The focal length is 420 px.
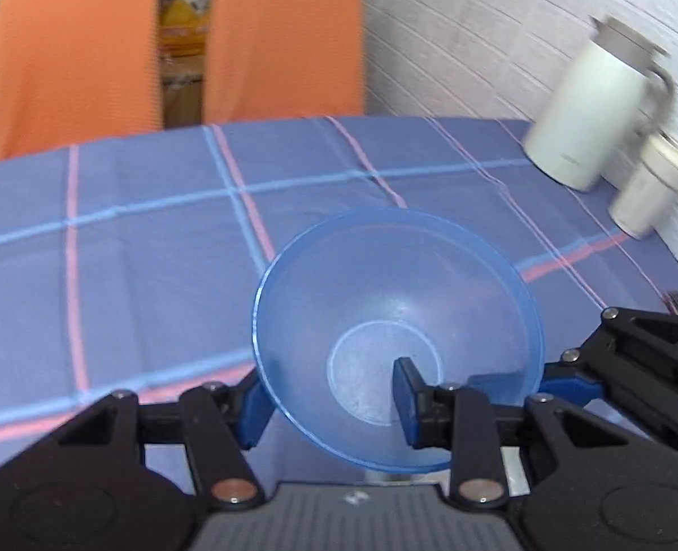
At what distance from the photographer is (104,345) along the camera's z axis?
23.6cm

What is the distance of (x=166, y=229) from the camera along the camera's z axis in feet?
1.020

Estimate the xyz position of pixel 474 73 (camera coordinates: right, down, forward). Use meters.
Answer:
(0.277, -0.418, 0.766)

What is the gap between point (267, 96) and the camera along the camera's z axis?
2.691 feet

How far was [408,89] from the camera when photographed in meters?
0.957

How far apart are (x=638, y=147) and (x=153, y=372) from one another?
0.691 meters

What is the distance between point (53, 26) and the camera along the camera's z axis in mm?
516

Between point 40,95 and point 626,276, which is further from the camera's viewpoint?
point 40,95

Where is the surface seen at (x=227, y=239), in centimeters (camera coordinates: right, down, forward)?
(-8.7, -2.7, 32.0)

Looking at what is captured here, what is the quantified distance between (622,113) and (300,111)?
654mm

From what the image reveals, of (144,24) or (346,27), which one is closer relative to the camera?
(144,24)

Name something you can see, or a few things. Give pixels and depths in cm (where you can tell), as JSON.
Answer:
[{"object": "blue checked tablecloth", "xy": [93, 241], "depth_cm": 28.4}, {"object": "translucent blue bowl", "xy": [398, 320]}, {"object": "white thermos jug", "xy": [596, 111], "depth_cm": 45.1}, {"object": "small white cup", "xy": [650, 190], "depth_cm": 44.1}]

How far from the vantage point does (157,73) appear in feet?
2.145

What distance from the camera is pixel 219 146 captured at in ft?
1.301

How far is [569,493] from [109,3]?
0.834m

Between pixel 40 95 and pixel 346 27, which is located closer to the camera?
pixel 40 95

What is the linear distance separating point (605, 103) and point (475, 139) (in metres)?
0.195

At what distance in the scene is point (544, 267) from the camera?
39.2 centimetres
